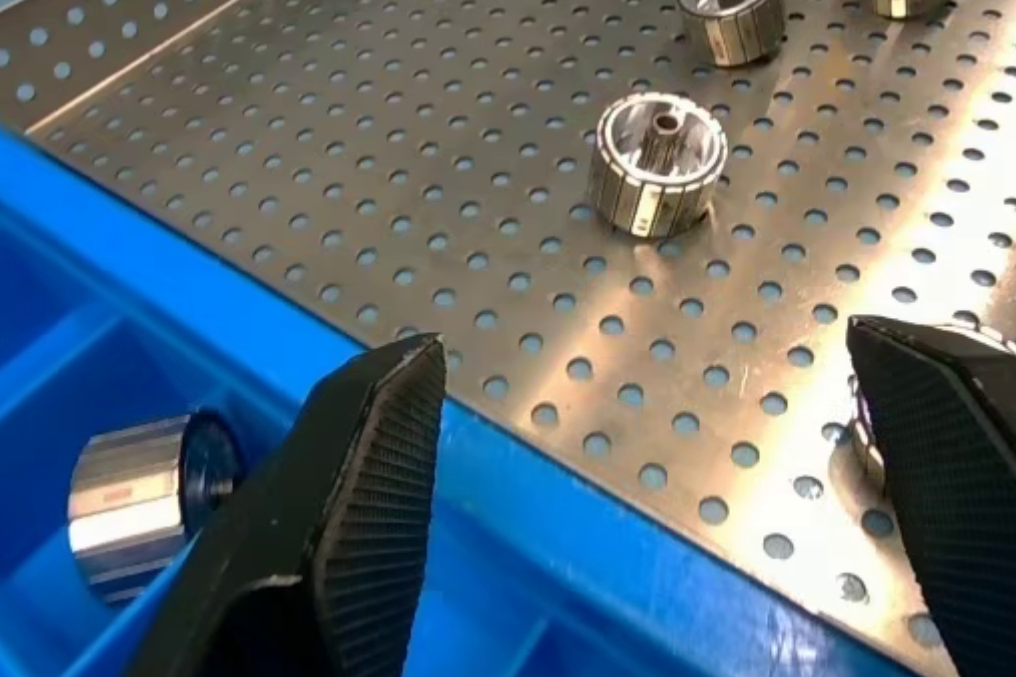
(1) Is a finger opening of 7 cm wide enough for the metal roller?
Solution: Yes.
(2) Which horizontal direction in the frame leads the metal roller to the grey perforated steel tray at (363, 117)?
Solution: Left.
